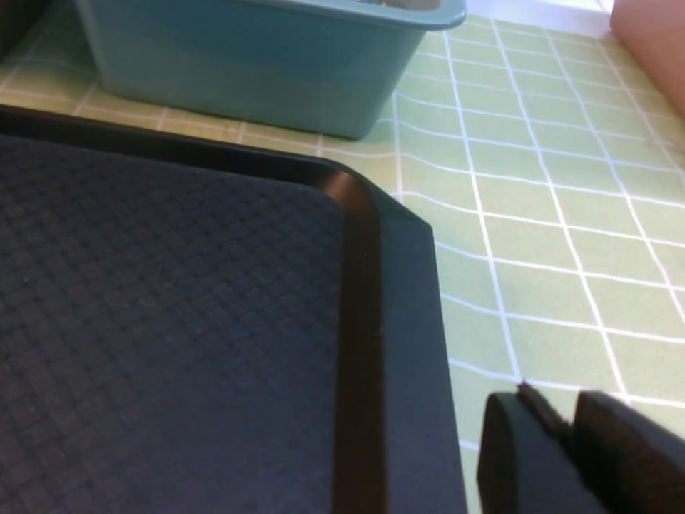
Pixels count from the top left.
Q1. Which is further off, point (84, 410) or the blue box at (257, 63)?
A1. blue box at (257, 63)

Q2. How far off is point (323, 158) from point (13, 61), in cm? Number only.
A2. 20.9

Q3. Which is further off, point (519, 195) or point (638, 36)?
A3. point (638, 36)

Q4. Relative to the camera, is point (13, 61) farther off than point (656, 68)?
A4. No

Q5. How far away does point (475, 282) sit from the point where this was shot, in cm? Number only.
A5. 33.2

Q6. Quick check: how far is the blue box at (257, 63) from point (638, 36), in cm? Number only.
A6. 38.4

